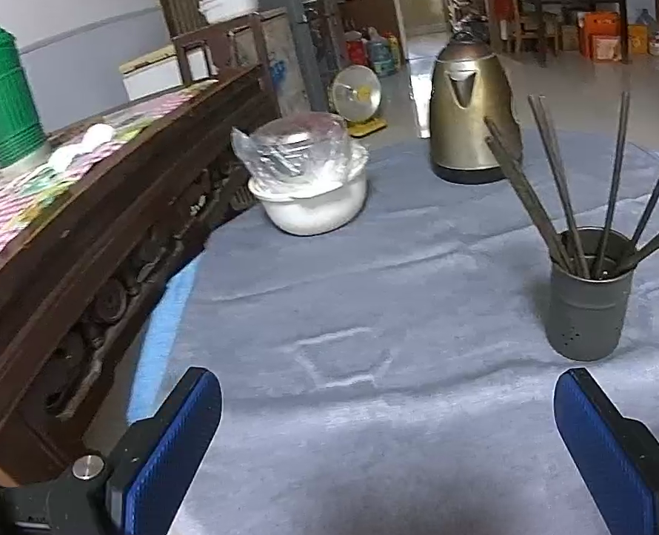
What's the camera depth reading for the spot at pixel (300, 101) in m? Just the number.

2.64

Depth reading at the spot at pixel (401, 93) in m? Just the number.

3.37

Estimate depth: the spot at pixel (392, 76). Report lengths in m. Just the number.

3.91

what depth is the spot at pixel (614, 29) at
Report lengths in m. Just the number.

3.10

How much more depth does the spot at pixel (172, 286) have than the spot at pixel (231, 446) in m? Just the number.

0.24

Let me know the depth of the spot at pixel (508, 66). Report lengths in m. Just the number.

3.48

